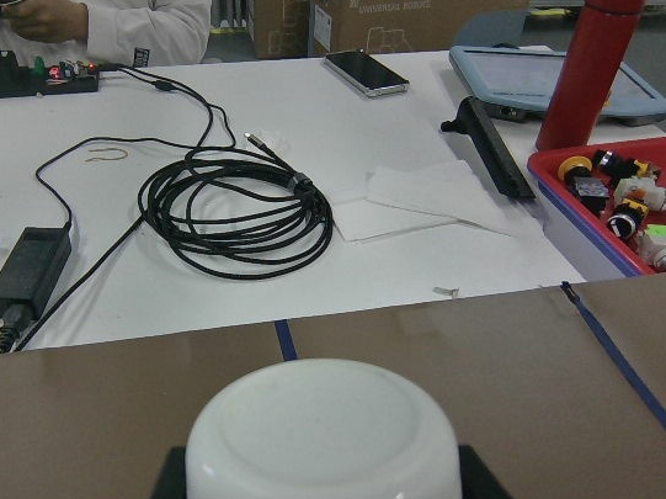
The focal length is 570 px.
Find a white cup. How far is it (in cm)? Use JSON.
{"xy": [321, 461], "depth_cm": 11.1}
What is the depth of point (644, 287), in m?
0.481
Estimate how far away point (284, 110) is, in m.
0.873
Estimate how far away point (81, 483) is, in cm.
34.7
